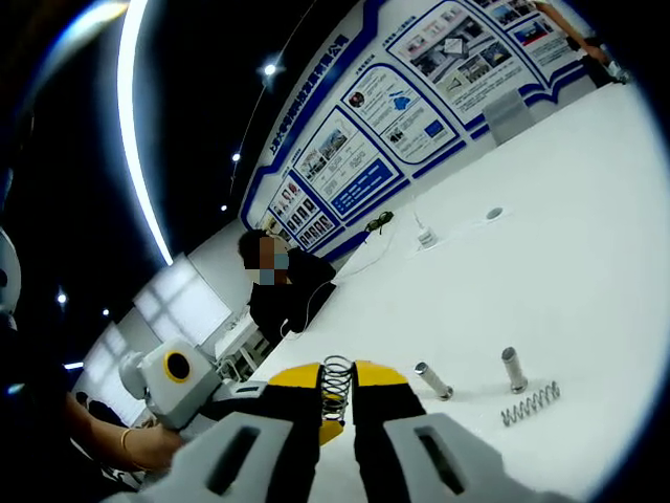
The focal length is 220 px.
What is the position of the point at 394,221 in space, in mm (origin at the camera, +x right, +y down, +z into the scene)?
(253, -172, 973)

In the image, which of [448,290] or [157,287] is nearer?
[448,290]

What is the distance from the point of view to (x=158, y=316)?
3.323 m

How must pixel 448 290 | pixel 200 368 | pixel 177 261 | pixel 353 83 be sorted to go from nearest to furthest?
pixel 200 368 < pixel 448 290 < pixel 353 83 < pixel 177 261

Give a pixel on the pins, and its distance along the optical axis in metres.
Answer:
[513, 369], 0.105 metres

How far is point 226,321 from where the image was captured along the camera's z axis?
13.488 ft

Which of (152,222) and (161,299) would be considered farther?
(161,299)

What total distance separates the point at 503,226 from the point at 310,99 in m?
2.567

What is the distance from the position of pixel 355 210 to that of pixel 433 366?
273.5 cm

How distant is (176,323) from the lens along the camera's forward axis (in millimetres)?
3506

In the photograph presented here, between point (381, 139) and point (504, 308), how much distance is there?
7.361 feet

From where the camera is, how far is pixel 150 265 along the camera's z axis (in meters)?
3.448

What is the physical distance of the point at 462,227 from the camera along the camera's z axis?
432 millimetres

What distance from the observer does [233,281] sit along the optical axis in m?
4.453

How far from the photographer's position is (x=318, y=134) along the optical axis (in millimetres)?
2337

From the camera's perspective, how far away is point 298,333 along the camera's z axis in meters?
0.675

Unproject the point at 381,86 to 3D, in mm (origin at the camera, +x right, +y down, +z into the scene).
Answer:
(410, -1654, 1600)

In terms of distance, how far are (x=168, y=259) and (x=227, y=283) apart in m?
1.466
